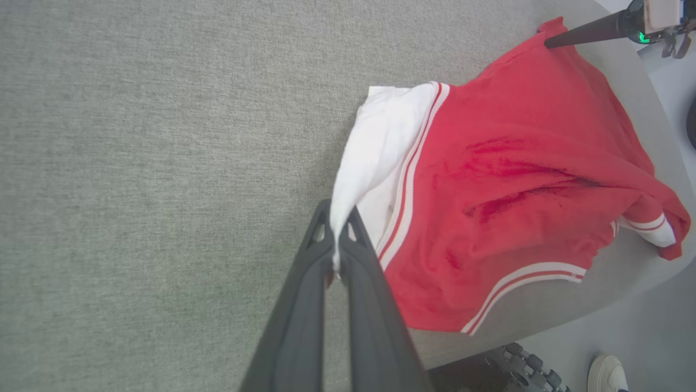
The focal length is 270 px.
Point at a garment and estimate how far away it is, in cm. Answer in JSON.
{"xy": [515, 185], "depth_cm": 20.4}
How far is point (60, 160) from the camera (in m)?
0.126
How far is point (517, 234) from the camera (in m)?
0.195
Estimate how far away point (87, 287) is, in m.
0.125
